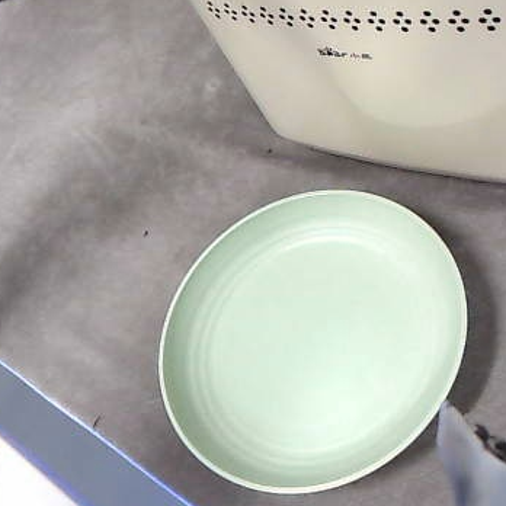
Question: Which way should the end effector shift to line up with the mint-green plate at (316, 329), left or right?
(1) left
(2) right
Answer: (2) right

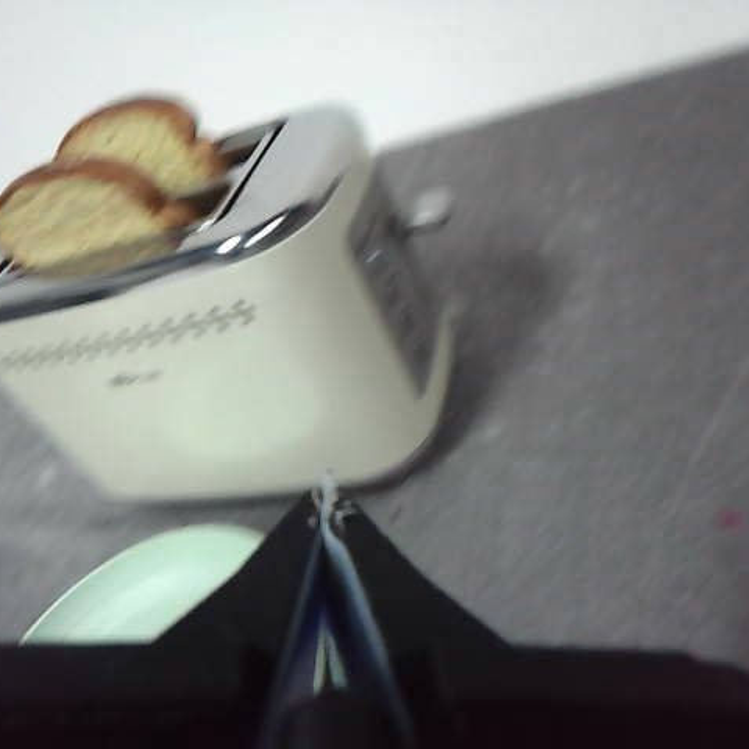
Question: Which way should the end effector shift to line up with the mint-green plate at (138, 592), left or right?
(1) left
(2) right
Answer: (1) left

